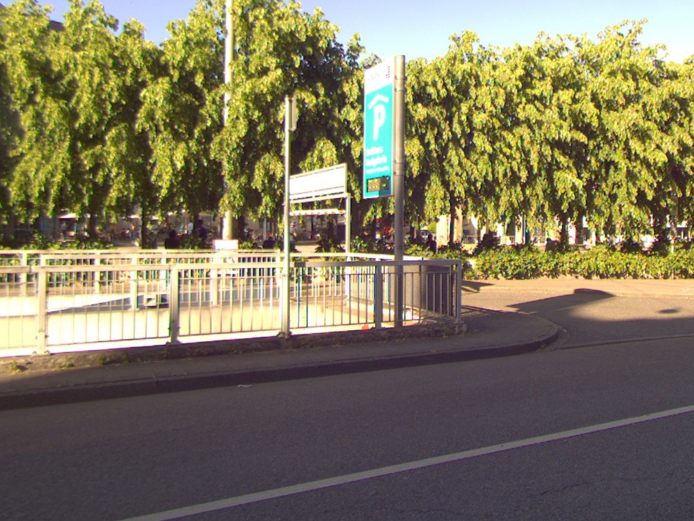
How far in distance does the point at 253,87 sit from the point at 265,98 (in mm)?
420

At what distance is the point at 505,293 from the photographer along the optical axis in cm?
1464

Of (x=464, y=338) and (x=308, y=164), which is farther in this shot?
(x=308, y=164)

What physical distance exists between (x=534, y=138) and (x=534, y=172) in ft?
3.43

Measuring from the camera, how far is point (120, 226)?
68.2 metres

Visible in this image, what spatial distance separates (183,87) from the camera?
57.6ft

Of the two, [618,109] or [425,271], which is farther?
[618,109]

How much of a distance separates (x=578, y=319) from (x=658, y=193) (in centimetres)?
997

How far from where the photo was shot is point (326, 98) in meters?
17.9

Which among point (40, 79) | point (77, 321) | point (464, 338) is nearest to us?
point (464, 338)

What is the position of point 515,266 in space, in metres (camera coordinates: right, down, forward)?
(5.36, 0.20, 19.38)

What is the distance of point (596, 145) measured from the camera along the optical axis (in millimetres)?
19014

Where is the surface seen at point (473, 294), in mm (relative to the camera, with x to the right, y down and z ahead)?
(3019, 775, 14685)

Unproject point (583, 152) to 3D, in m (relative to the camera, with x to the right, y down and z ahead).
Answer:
(7.57, -3.29, 19.09)

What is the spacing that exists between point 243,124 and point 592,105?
10425 mm

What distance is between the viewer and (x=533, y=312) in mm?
11025

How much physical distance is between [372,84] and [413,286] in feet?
10.4

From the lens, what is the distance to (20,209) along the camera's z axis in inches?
668

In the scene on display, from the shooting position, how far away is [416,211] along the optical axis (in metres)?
18.2

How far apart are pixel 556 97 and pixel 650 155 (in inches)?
134

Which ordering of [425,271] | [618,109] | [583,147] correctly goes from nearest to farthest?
1. [425,271]
2. [618,109]
3. [583,147]

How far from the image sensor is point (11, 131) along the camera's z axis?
17.0 meters
